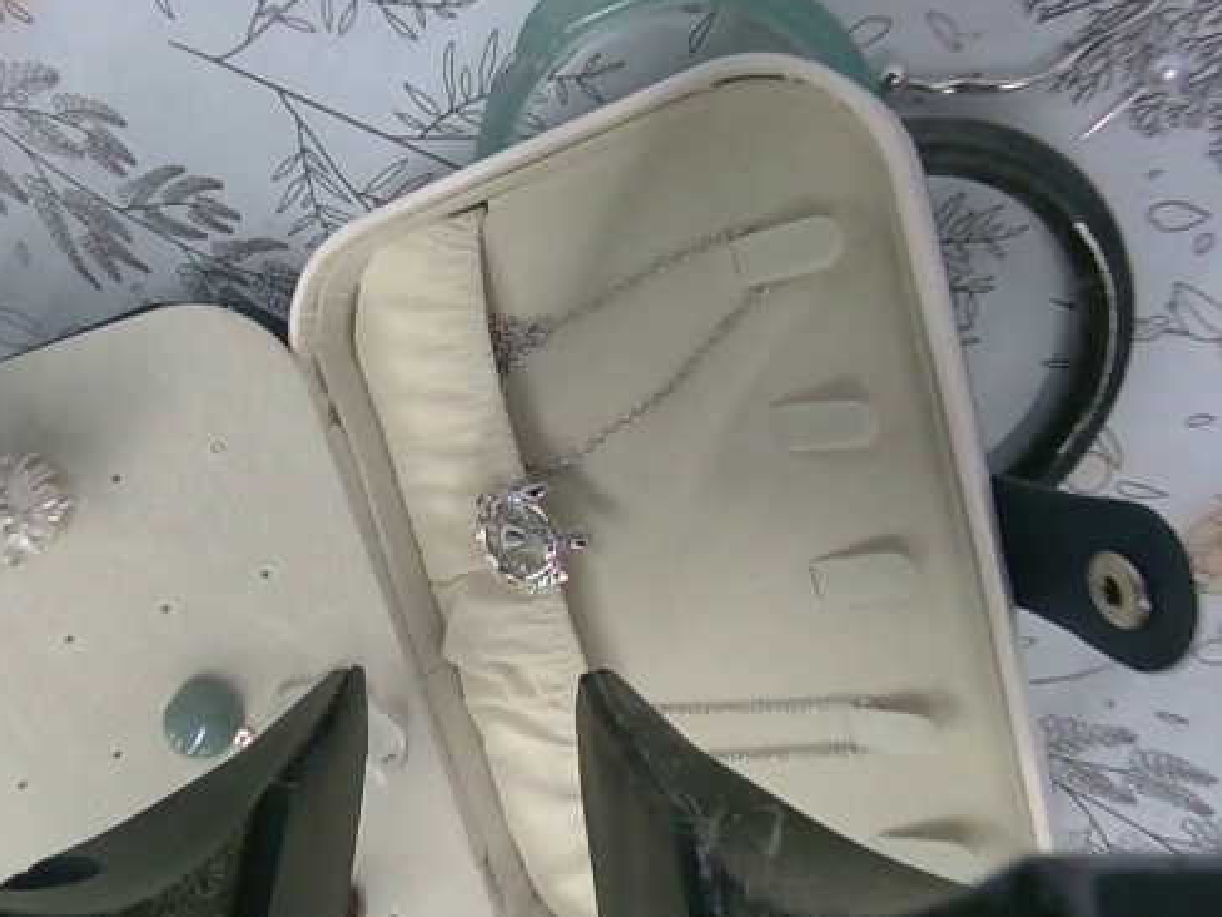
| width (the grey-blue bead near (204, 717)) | 16 millimeters. |
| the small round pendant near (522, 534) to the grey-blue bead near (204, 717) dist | 71 millimeters. |
